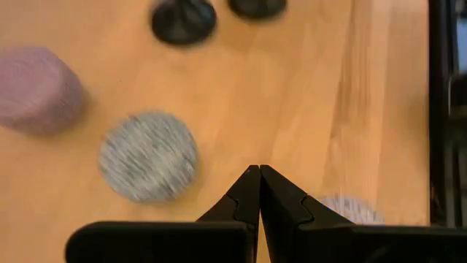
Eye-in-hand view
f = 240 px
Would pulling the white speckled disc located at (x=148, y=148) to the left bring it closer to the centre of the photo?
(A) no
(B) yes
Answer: (A)
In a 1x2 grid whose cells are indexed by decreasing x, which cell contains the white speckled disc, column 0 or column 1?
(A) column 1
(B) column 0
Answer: (A)
